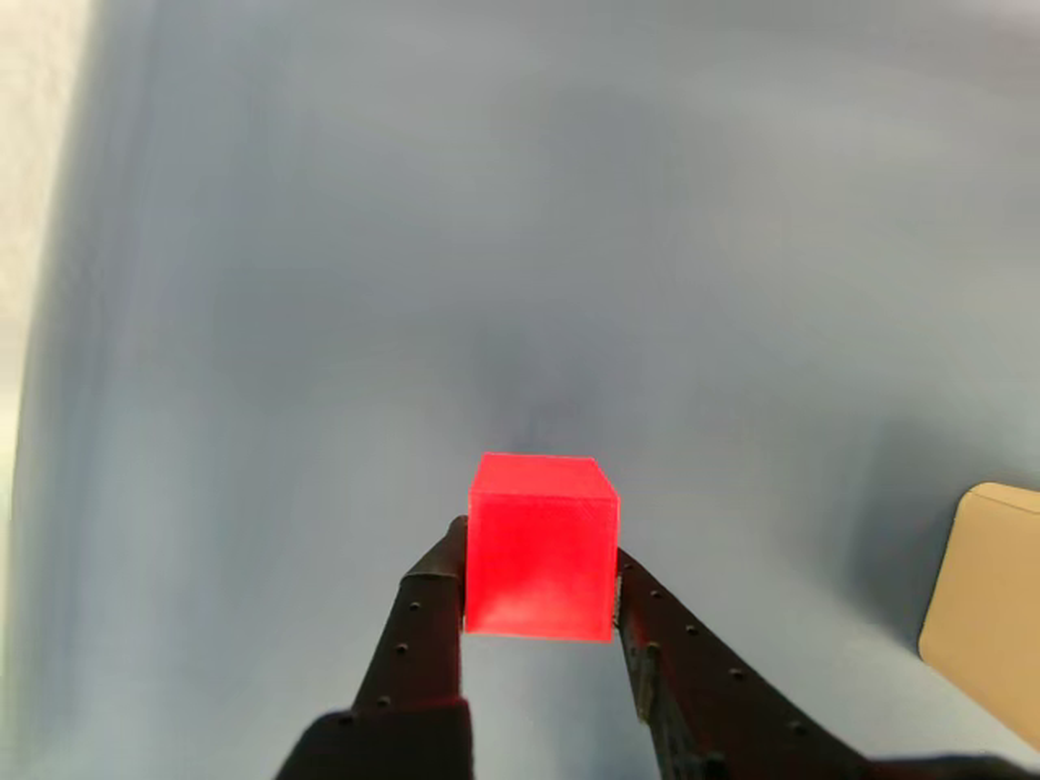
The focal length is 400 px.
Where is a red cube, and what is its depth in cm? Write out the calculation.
Position in the image: (543, 512)
Edge pixels: (469, 543), (616, 550)
Span in pixels = √((616 − 469)² + (550 − 543)²) = 147 px
Actual span ≈ 3.6 cm
Depth = focal length × actual span ÷ span in pixels = 400 × 3.6 ÷ 147 = 9.8 cm
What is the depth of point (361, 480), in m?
0.180
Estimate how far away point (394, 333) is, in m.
0.176
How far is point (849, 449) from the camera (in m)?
0.179
